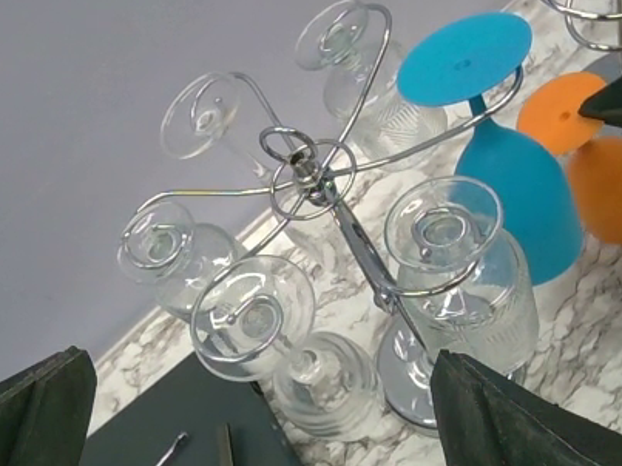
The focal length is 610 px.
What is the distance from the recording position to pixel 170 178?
746mm

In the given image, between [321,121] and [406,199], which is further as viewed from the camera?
[321,121]

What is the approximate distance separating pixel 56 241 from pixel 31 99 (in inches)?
6.95

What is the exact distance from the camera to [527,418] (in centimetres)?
9.6

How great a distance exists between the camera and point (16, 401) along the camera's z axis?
0.105 metres

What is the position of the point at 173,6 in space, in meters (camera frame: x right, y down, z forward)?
(-0.141, -0.230, 0.635)

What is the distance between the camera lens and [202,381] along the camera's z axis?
0.671 meters

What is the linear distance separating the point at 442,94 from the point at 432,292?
0.404 feet

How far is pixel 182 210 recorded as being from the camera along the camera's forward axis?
14.94 inches

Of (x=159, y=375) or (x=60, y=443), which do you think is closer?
(x=60, y=443)

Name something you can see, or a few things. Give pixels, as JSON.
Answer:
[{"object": "clear wine glasses", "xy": [488, 318]}, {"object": "chrome wine glass rack", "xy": [315, 185]}]

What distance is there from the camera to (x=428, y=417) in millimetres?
569

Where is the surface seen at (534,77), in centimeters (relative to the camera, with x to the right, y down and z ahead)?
(27.1, -18.6, 76.0)

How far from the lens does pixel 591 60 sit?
2.415 ft

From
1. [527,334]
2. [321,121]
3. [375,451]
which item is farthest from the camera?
[321,121]

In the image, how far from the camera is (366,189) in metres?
0.783

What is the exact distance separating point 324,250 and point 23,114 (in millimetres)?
369

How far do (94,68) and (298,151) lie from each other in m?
0.361
